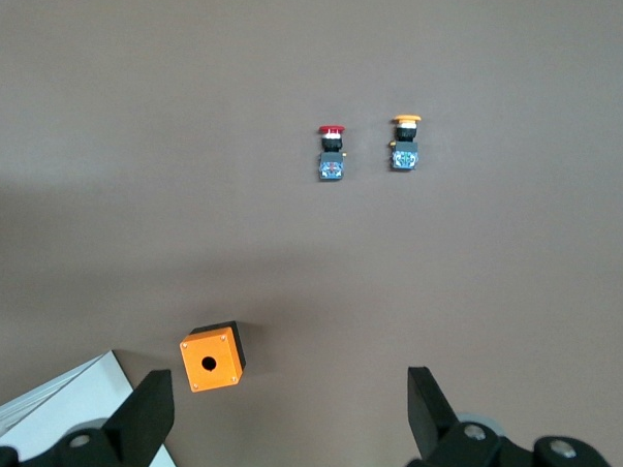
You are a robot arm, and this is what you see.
Let me know the depth of the spot at (x=422, y=197). Report lengths in millimeters.

611

Estimate the distance between the camera and the spot at (x=549, y=16). Report lengths in millimeters.

574

The spot at (x=130, y=75): less than 400 mm from camera? Answer yes or no.

no

How far does the spot at (x=65, y=253) lie from the point of view of this shot (millimeters)?

639

How far does the spot at (x=610, y=155) lie from the point of view of this shot (millimeters)?

594

Compute the depth of the spot at (x=32, y=60) in camera coordinates. Report lengths in millimeters.

607

